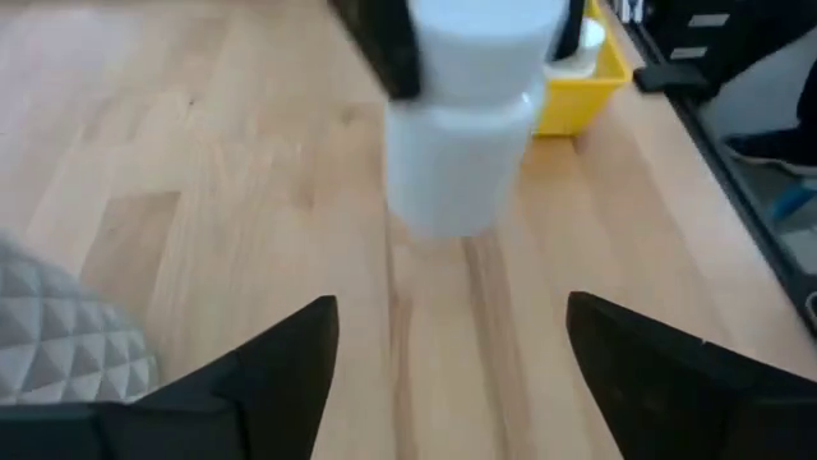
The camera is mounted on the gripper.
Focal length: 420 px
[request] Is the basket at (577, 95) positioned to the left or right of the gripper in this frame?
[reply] right
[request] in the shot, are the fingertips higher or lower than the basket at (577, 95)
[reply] lower
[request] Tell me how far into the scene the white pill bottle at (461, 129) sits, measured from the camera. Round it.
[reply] 0.09 m
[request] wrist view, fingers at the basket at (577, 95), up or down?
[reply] up
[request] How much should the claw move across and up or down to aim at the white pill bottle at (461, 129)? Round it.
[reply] right: 0.00 m; up: 0.05 m
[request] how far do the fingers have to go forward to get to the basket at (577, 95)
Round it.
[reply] 0.19 m
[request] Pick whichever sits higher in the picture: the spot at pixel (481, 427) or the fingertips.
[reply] the fingertips
